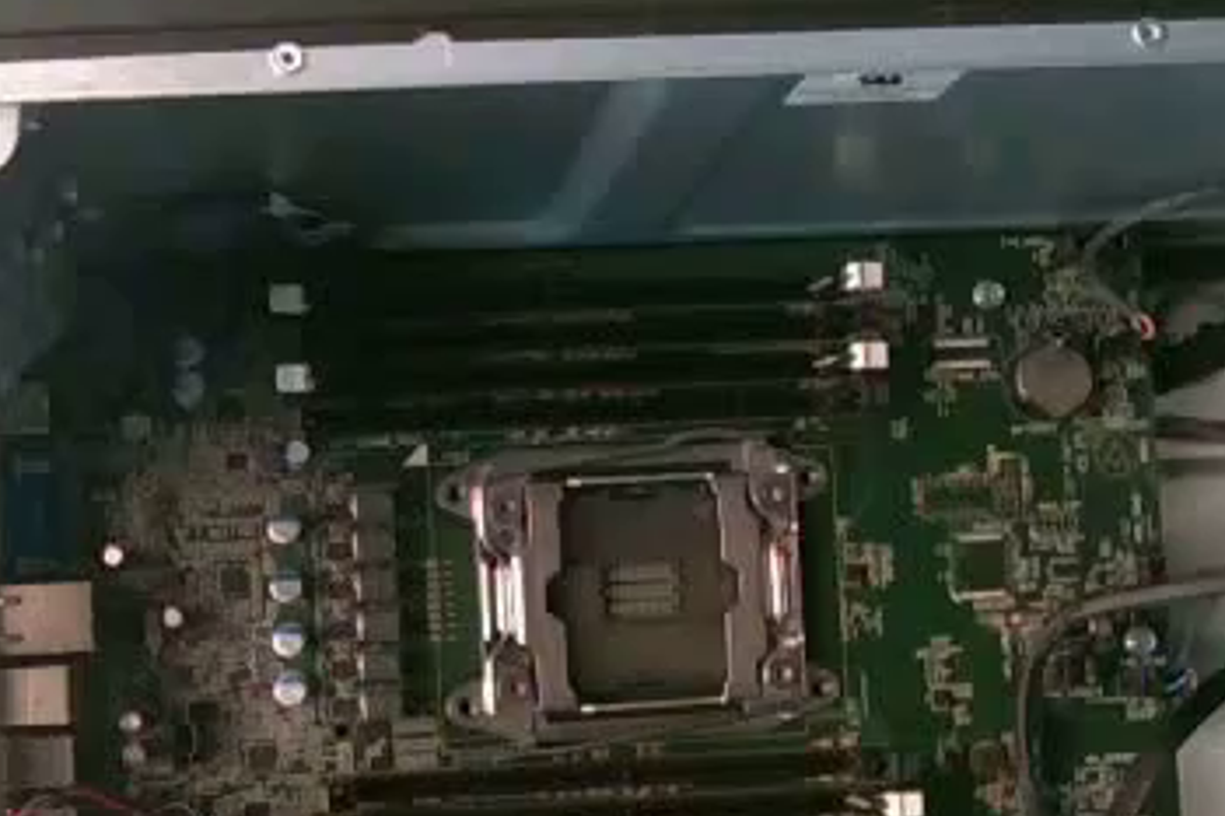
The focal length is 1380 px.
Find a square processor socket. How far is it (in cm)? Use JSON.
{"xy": [635, 565], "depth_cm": 36.0}
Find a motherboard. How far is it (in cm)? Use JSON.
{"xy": [565, 607], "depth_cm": 35.9}
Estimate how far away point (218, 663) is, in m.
0.359
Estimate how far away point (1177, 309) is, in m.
0.381
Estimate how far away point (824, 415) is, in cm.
36.5
